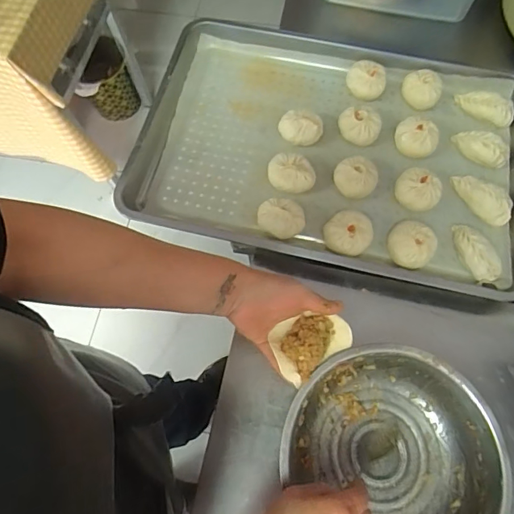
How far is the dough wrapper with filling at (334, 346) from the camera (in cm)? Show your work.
Opposite edges: (279, 374), (346, 321)
Real size ≈ 9.7 cm
Apparent size = sqrt((346 - 279)^2 + (374 - 321)^2) = 85 px
Focal length ≈ 430 px
Depth = focal length * real size / apparent size = 430 * 9.7 / 85 = 49.1 cm
